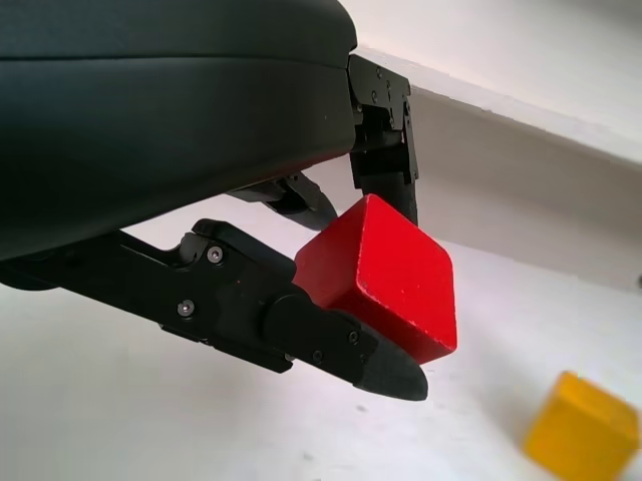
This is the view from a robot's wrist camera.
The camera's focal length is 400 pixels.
From the lens, point column 502, row 442 is about fifteen centimetres away.
The camera sees point column 527, row 465 at a depth of fifteen centimetres.
The vector from point column 502, row 442 to point column 527, row 465 has a length of one centimetre.
